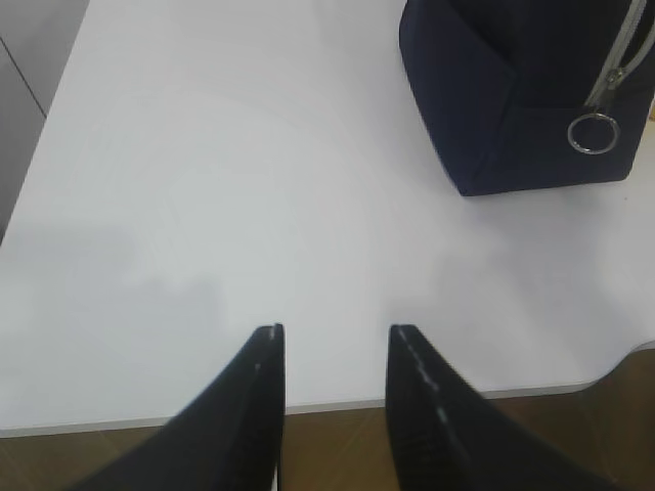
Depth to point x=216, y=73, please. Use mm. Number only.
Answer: 502
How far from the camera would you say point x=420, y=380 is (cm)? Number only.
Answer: 9.0
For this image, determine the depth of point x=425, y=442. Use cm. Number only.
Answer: 8.3
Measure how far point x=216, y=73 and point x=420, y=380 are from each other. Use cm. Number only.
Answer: 46.8
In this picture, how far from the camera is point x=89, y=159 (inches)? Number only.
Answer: 17.0
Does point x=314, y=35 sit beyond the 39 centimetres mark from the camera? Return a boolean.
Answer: true
